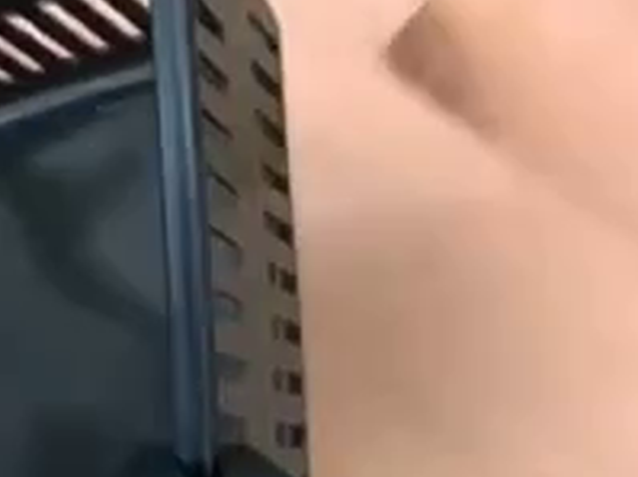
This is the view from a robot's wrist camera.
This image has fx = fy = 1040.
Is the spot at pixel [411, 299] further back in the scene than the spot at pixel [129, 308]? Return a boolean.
true
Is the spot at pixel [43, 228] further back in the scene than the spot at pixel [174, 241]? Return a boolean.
true
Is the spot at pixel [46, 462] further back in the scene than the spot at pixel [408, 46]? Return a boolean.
false
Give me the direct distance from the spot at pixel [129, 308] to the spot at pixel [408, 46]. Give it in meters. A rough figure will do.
0.08
